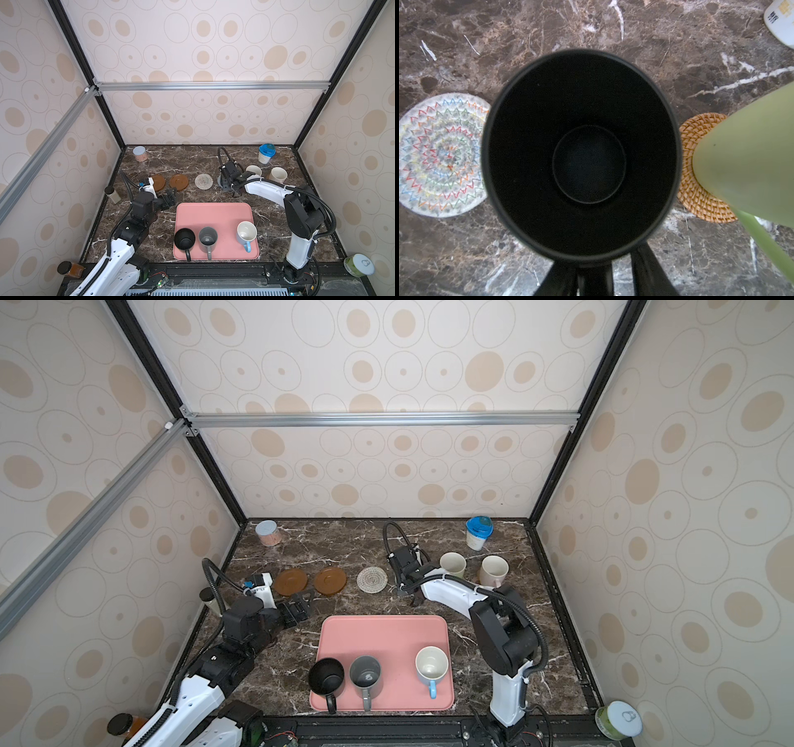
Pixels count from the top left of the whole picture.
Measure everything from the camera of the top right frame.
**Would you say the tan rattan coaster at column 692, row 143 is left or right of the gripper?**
right

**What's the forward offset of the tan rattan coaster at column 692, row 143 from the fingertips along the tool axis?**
approximately 9.5 cm

